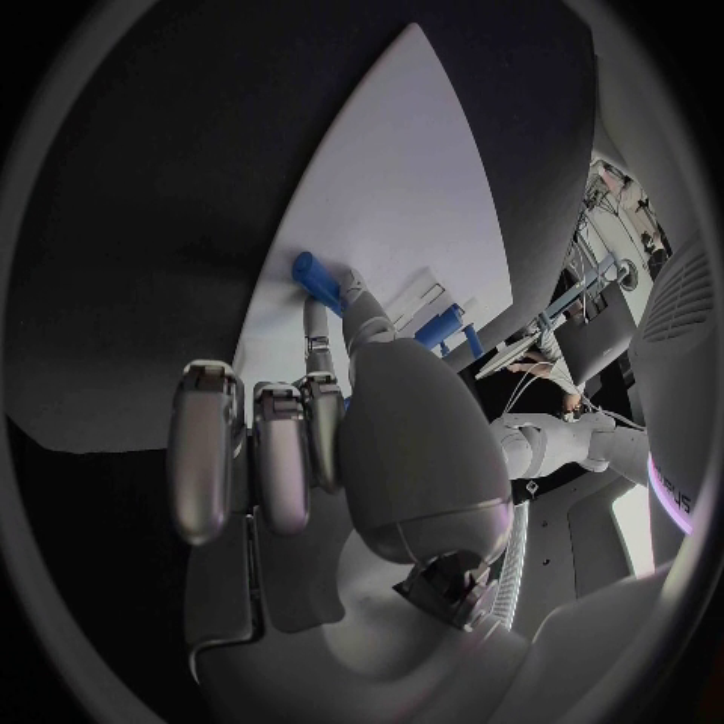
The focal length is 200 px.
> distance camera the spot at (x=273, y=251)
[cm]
Approximately 9.0cm.
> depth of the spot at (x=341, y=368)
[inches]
Approximately 8.9in.
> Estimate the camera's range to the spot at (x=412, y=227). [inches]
Approximately 4.3in.
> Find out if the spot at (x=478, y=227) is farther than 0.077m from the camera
Yep.
